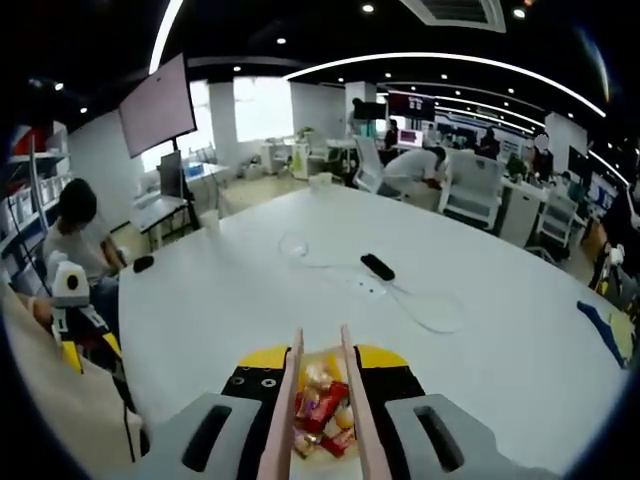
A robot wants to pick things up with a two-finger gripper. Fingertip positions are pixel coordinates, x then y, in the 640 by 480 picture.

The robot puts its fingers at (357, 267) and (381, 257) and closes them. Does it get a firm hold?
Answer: Yes

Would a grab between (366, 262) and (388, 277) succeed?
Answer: No

